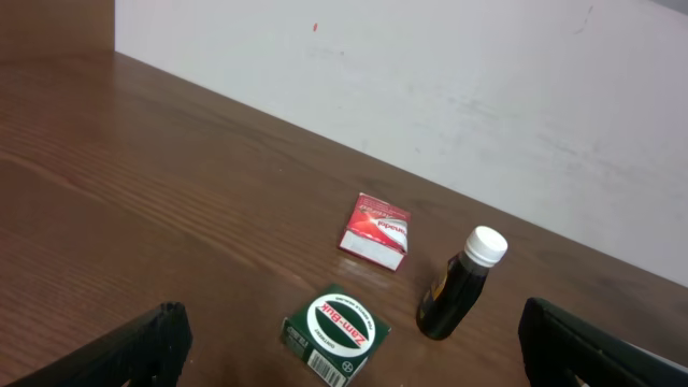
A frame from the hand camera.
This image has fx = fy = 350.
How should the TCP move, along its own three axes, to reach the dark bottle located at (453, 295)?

The fingertips will meet the dark bottle located at (453, 295) after a gripper-frame move of 9.1 centimetres to the right, 13.6 centimetres down and 15.9 centimetres forward.

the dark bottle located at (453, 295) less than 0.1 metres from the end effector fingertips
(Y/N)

N

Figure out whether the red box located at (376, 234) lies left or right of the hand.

Looks like right.

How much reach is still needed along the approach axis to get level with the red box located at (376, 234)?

24.3 centimetres along the approach axis.

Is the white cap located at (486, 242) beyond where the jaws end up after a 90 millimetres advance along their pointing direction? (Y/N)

Y

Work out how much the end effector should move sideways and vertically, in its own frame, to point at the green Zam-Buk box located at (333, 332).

Shift 1.0 centimetres to the left and 13.3 centimetres down.

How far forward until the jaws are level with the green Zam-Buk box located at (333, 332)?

11.6 centimetres or so.

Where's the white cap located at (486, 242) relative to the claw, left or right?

Confirmed: right.

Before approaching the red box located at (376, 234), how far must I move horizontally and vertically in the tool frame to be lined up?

The sideways and vertical offset from the gripper's axis to the red box located at (376, 234) is 3.1 centimetres to the right and 12.9 centimetres down.

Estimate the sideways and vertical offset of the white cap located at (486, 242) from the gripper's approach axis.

In the gripper's own frame, pointing the fingers straight at the white cap located at (486, 242) calls for a shift of 11.1 centimetres to the right and 8.4 centimetres down.

